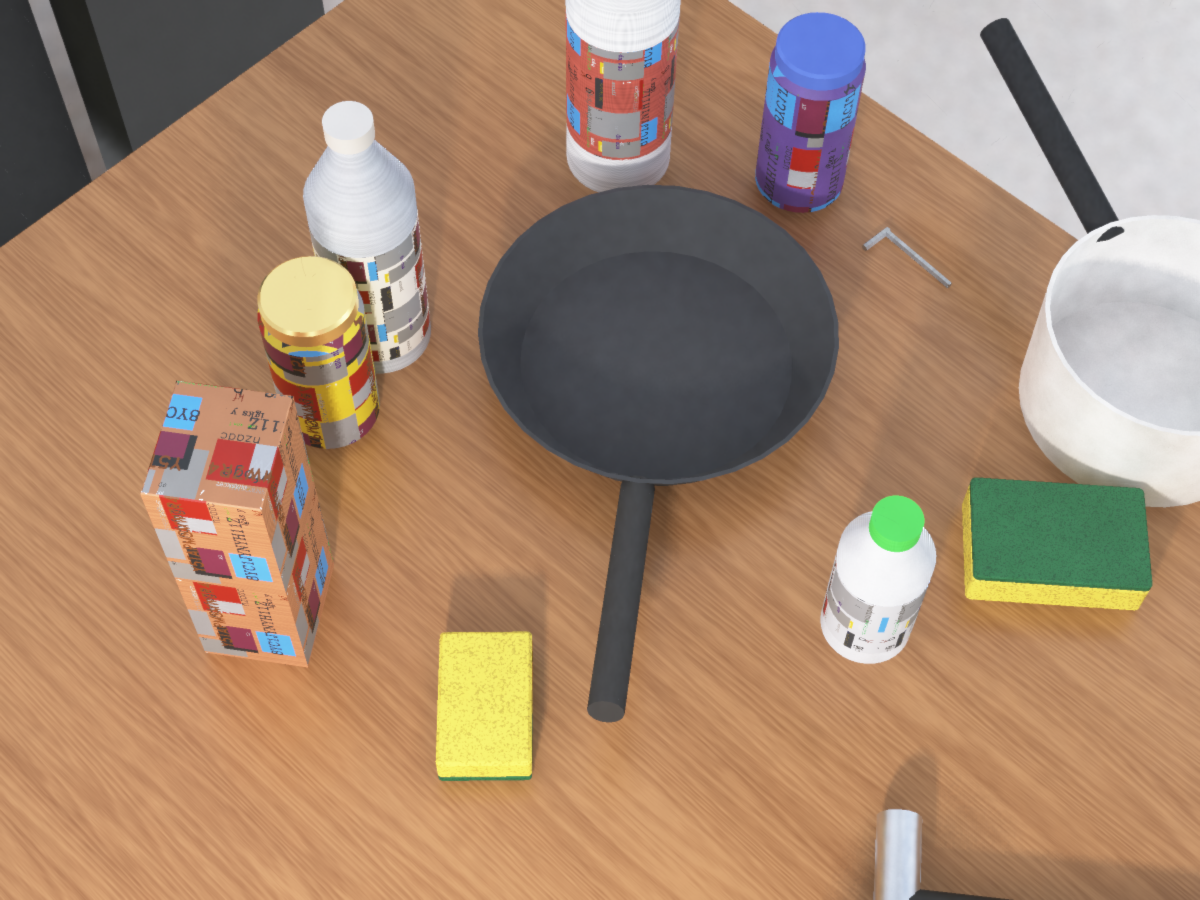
### Which one is closer to the lens, the pan seen at column 655, row 359 or the box seen at column 241, row 521, in this image?
A) the box
B) the pan
A

### Which one is closer to the lens, the hex key seen at column 908, row 252 or the jar seen at column 319, row 349, in this image?
A) the jar
B) the hex key
A

### Estimate the distance between the camera and the spot at pixel column 323, row 556.
A) 2348 millimetres
B) 1159 millimetres
C) 4757 millimetres
B

### Give the depth of the spot at pixel column 847, row 799 relative to the camera.
A) 1870 millimetres
B) 671 millimetres
C) 1120 millimetres
D) 402 millimetres
C

